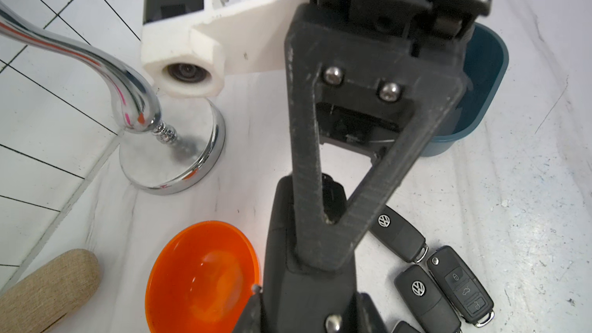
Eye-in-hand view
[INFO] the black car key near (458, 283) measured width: 3.3 centimetres
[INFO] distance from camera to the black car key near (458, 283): 24.8 centimetres
